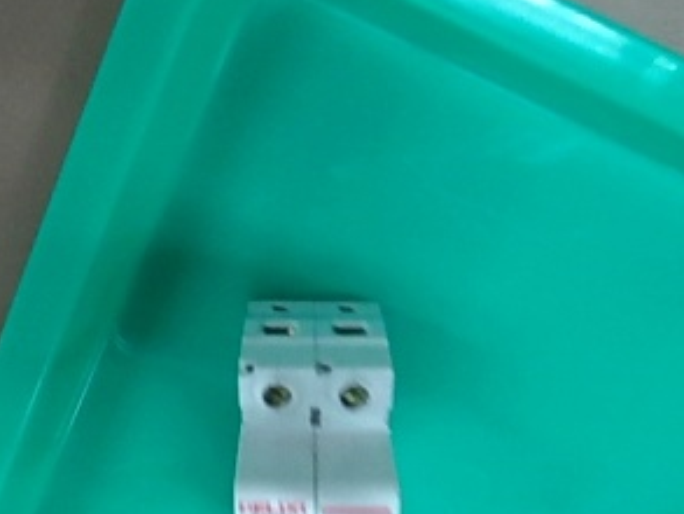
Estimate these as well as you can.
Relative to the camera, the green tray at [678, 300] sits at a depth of 9.7in.
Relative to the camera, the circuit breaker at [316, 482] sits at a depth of 7.5in.
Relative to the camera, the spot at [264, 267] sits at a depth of 9.4in.
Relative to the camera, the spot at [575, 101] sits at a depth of 8.7in.
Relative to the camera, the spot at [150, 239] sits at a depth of 9.2in.
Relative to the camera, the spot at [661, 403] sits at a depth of 10.1in.
